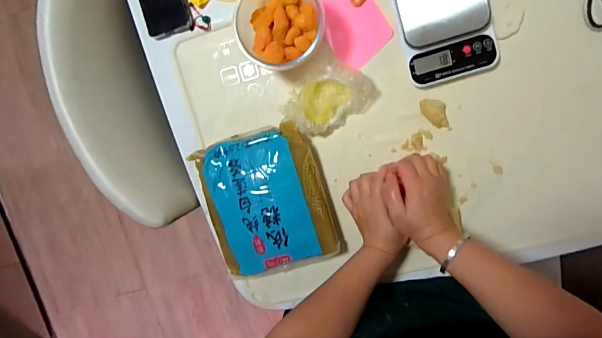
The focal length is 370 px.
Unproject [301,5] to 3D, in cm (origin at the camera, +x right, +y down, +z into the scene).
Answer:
(0.1, -23.4, 52.0)

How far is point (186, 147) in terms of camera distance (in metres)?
0.629

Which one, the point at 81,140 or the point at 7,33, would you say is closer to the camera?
the point at 81,140

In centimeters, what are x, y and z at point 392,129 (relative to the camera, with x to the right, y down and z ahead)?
(14.7, -6.4, 59.1)

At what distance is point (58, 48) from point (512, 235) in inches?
30.48

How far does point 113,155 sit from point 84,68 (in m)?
0.148

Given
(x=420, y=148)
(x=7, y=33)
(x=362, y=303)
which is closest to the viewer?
(x=362, y=303)

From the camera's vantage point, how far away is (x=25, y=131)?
140.9 centimetres

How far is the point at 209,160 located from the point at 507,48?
48.7 centimetres

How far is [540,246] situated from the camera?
580 millimetres

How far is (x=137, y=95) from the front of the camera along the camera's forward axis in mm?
653

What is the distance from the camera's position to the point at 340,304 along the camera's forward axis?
460 mm

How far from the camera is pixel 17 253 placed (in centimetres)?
146.0

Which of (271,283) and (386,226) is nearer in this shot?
(386,226)

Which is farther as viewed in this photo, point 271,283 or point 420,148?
point 271,283

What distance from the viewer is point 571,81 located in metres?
0.551

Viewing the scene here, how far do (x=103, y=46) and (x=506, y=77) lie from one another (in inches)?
25.53

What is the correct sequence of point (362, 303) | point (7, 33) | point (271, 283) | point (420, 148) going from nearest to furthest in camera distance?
point (362, 303)
point (420, 148)
point (271, 283)
point (7, 33)

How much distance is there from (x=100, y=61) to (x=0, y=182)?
4.030ft

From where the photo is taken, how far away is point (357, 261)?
51.0 centimetres

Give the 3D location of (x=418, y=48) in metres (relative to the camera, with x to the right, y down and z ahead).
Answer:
(0.173, -0.179, 0.542)

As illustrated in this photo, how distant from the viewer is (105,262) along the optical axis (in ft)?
4.884

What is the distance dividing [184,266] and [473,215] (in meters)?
1.165
